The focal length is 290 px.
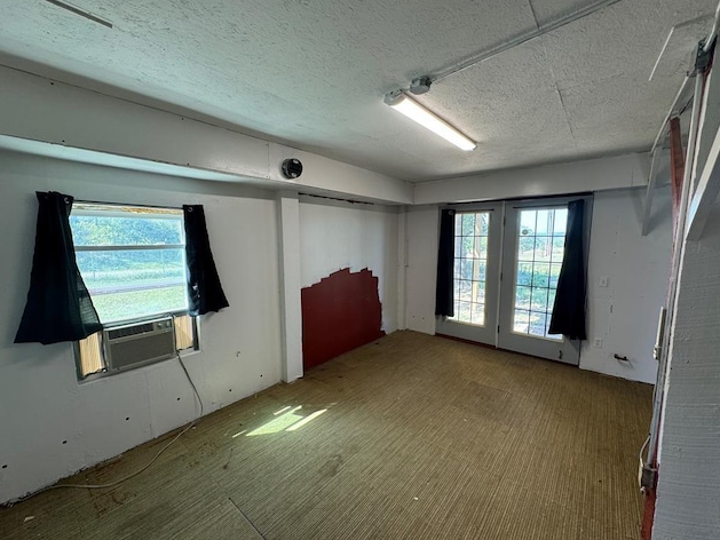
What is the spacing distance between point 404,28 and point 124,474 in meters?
3.23

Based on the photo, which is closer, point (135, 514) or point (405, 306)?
point (135, 514)

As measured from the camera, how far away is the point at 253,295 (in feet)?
10.1

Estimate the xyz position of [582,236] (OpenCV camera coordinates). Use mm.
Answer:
(2700, -410, 3478)

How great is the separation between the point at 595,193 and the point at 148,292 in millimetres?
4782

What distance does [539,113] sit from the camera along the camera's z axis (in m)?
1.98

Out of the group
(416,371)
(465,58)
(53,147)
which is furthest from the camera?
(416,371)

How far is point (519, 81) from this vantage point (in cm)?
158

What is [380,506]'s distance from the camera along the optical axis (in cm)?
180

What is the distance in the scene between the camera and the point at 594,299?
3498mm

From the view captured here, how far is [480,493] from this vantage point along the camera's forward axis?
6.18 feet

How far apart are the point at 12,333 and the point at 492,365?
177 inches

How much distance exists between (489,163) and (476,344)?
2698 millimetres

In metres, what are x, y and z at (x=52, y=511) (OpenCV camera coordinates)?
(-1.91, 1.50, 1.77)

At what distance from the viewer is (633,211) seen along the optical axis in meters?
3.23

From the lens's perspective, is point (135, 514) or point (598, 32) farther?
point (135, 514)

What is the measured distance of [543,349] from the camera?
389cm

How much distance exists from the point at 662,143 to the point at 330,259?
345cm

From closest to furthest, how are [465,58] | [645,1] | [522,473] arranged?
[645,1], [465,58], [522,473]

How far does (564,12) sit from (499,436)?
2781 millimetres

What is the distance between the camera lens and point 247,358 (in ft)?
10.00

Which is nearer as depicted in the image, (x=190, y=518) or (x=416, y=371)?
(x=190, y=518)

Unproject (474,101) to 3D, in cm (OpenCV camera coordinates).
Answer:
(72, -106, 179)
